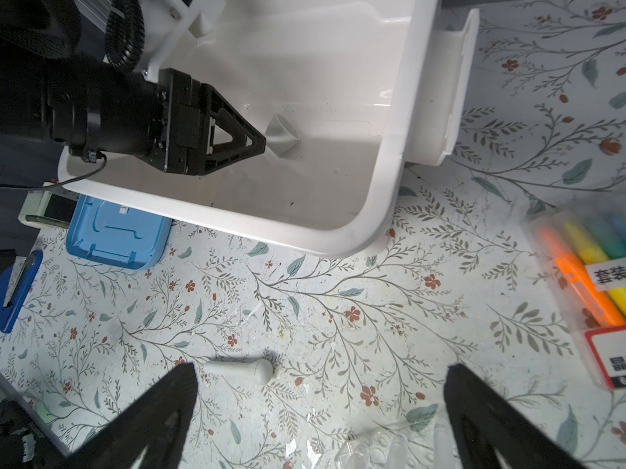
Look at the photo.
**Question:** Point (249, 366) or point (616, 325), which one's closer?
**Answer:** Closer: point (616, 325)

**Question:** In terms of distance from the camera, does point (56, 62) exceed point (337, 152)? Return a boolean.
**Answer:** False

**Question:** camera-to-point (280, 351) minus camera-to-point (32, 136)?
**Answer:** Around 15.5cm deeper.

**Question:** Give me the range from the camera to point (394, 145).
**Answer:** Roughly 14.4cm from the viewpoint.

